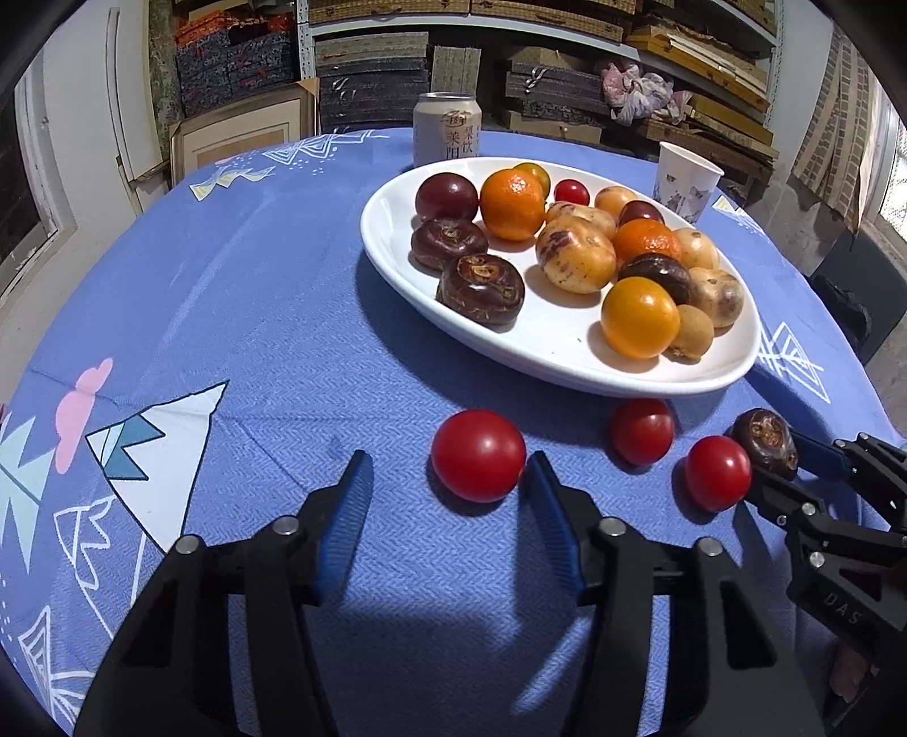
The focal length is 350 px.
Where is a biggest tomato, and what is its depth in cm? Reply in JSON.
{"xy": [479, 455], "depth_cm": 10.2}
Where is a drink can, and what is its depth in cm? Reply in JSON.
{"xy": [446, 136], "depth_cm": 26.3}
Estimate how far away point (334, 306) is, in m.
0.181
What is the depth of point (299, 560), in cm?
6.6
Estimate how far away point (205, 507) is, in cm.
10.9
